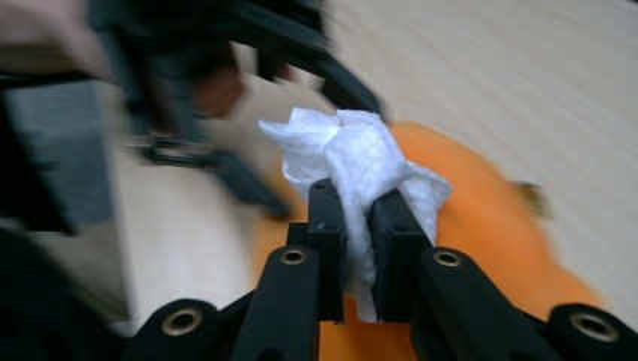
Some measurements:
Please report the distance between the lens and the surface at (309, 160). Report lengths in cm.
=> 10.6
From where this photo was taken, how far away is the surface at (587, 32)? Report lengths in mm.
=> 357
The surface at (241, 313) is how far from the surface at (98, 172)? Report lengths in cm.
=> 130.3
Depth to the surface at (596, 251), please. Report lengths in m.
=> 0.204
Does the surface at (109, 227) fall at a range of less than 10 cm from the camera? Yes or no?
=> no
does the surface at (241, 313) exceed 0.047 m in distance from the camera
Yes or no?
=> yes
